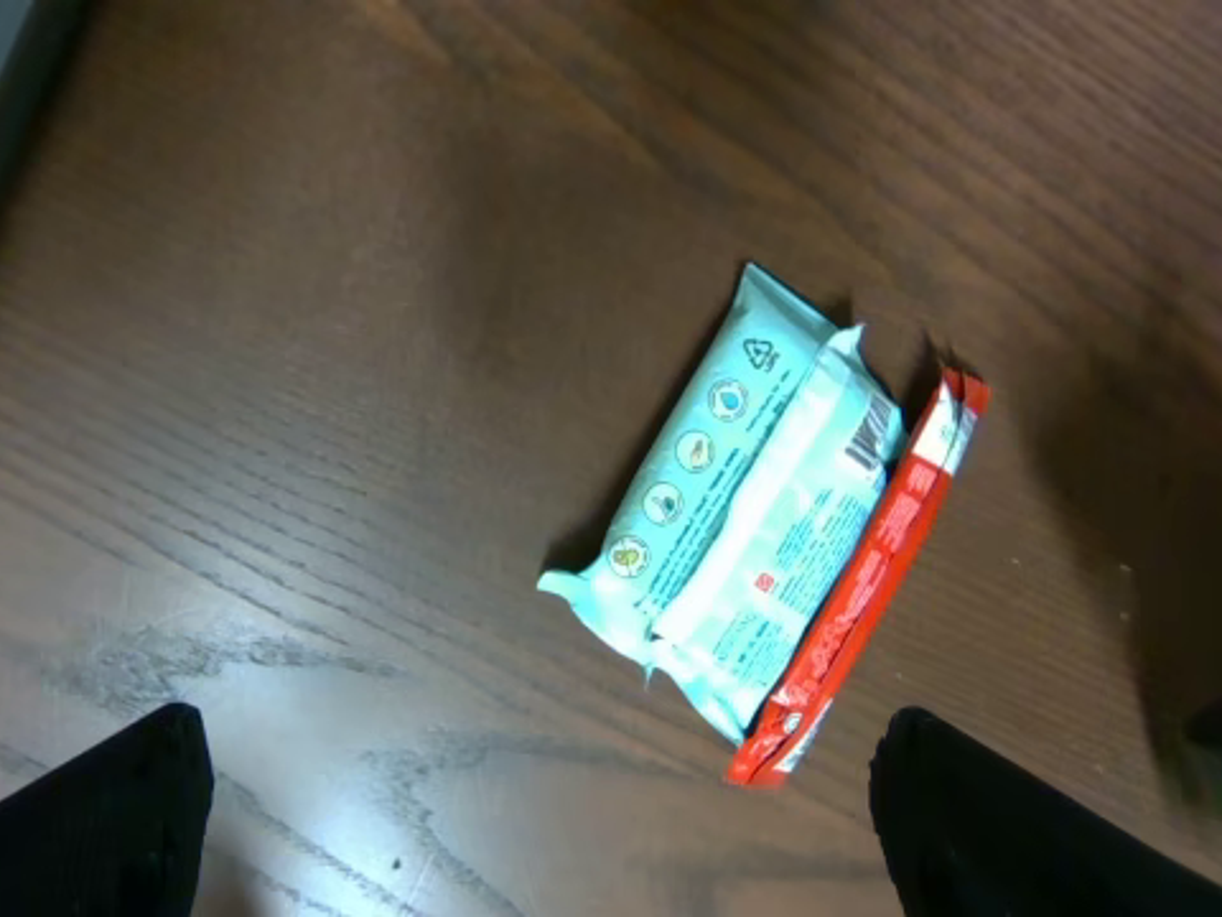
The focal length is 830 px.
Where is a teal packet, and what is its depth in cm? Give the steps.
Pixel: (737, 531)
Endpoints: (640, 660), (859, 329)
Apparent span = √((859 - 640)² + (660 - 329)²) = 397 px
True span ≈ 12.6 cm
Depth = focal length · true span / apparent span = 830 · 12.6 / 397 = 26.3 cm
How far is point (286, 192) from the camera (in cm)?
25.1
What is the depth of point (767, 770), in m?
0.279
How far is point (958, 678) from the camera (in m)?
0.296
